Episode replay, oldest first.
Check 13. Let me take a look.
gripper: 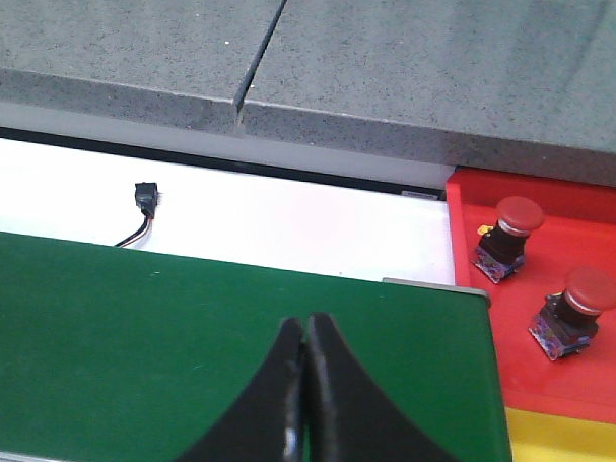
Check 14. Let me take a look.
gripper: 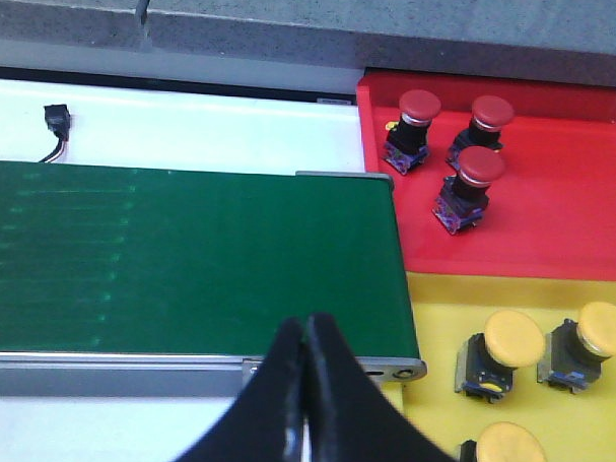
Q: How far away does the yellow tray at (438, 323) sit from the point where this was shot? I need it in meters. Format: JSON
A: {"answer_m": 0.402}
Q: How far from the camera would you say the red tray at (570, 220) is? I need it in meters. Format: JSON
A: {"answer_m": 0.478}
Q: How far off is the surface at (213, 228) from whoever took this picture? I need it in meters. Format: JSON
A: {"answer_m": 0.355}
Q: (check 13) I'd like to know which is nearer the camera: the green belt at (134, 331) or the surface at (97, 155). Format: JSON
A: {"answer": "green belt at (134, 331)"}
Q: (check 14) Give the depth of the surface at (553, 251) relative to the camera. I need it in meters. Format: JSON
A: {"answer_m": 0.454}
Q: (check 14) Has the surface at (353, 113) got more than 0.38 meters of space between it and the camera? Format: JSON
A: {"answer": true}
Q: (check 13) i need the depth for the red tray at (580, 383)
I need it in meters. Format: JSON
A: {"answer_m": 0.394}
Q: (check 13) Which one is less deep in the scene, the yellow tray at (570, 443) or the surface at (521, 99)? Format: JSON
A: {"answer": "yellow tray at (570, 443)"}
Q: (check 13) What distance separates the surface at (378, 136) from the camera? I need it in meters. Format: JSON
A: {"answer_m": 0.475}
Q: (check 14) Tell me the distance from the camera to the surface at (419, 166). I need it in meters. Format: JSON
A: {"answer_m": 0.503}
